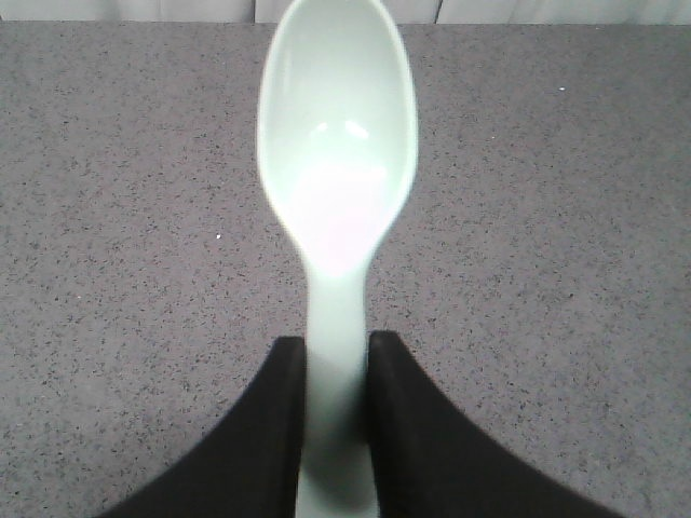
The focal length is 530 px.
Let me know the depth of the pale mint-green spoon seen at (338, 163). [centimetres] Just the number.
14.1

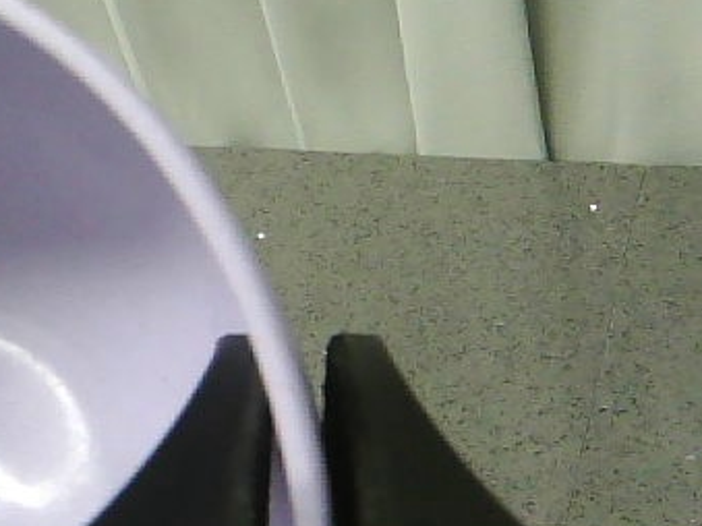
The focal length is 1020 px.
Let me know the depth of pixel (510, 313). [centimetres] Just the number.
60.5

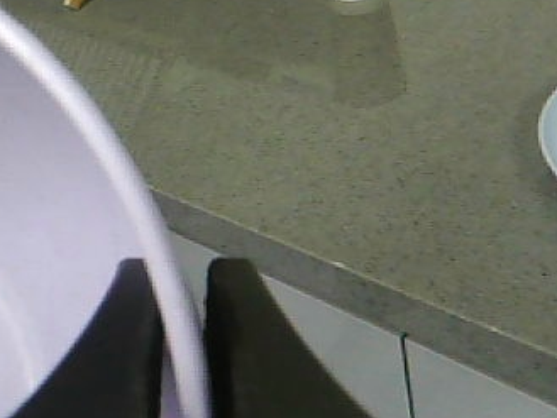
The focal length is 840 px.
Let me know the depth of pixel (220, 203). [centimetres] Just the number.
66.9

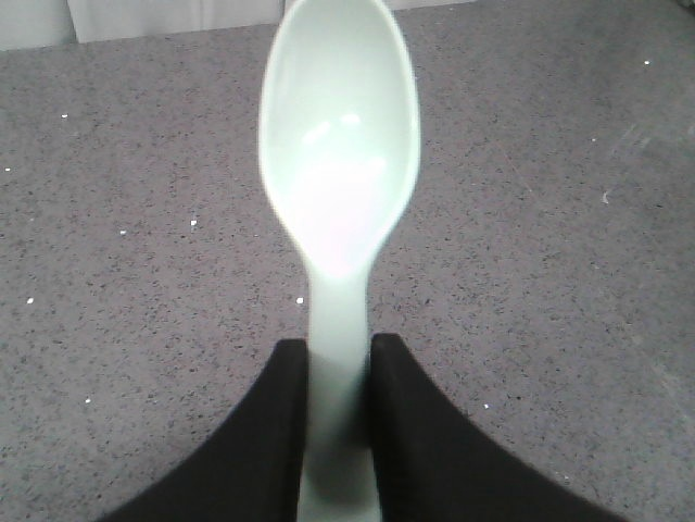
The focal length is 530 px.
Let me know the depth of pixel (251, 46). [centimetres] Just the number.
60.7

